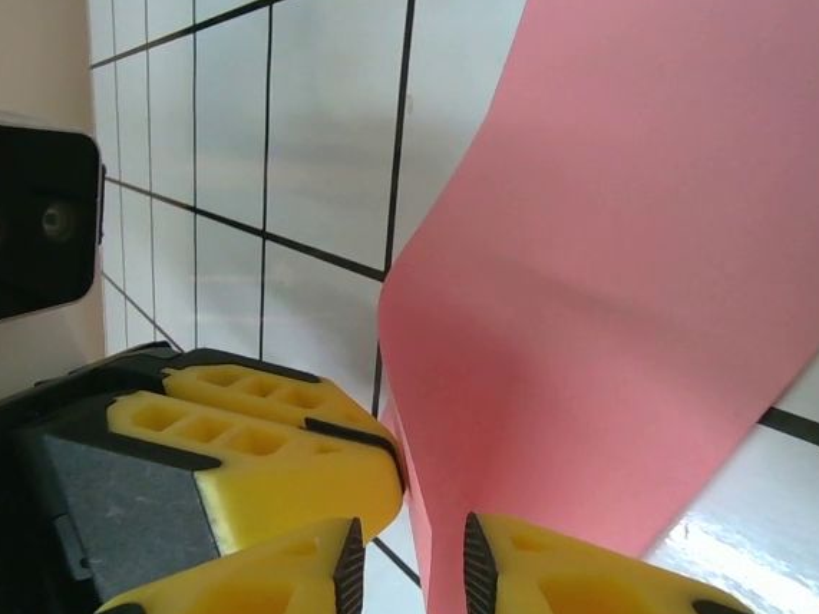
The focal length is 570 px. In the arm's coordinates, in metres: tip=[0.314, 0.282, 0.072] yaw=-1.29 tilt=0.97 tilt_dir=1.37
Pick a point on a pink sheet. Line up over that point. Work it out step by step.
Pink sheet: at (634, 258)
Going straight down, the gripper lands at: (623, 471)
Gap right in the picture ≈ 0.003 m
Gap up in the picture ≈ 0.048 m
Picture right, in the arm's axes = (cos(yaw), sin(yaw)) = (cos(-1.29), sin(-1.29)) = (0.277, -0.961)
Picture up, in the arm's axes = (-sin(yaw), cos(yaw)) = (0.961, 0.277)
Move = gap right × picture right + gap up × picture up = 0.003 × (0.277, -0.961) + 0.048 × (0.961, 0.277) = (0.047, 0.010) m
Target = tip + move = (0.314, 0.282) + (0.047, 0.010) = (0.361, 0.292) m
Length of the move = √(0.047² + 0.010²) = 0.048 m
Lined up already (within 0.02 m)? 0.048 ≥ 0.02, so no
